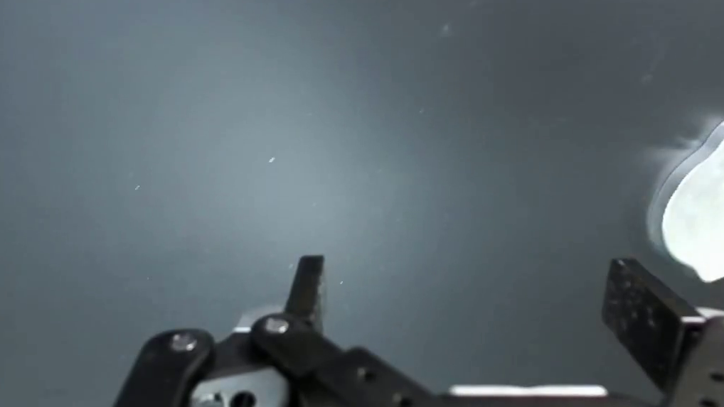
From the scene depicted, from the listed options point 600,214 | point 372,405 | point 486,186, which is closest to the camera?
point 372,405

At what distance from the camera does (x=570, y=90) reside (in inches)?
19.90

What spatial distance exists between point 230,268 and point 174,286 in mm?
57

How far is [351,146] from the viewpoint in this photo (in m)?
0.490

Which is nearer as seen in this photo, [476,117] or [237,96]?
[237,96]

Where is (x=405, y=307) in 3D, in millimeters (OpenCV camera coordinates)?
(48, 116, 575)

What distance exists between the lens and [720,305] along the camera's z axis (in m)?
0.662

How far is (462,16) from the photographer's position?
0.460 m

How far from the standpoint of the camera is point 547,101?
50.6 cm

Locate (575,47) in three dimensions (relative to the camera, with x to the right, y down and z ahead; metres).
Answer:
(0.200, -0.146, 0.489)

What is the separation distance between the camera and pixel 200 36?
1.410 ft

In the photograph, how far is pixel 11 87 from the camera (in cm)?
42.0

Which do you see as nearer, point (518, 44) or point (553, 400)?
point (553, 400)

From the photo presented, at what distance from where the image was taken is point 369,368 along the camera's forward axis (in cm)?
9.2

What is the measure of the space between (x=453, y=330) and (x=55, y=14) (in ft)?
1.604

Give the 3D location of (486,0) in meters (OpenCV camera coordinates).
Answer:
(0.108, -0.177, 0.457)

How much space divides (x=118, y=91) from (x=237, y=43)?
0.346 ft

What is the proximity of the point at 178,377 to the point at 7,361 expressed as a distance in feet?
1.772

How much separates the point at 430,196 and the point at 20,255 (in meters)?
0.384

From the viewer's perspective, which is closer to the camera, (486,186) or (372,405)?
(372,405)

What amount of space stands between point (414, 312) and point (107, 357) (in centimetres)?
32.4

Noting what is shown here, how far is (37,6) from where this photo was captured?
400mm

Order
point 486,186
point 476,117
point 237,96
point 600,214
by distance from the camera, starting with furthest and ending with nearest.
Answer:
point 600,214, point 486,186, point 476,117, point 237,96
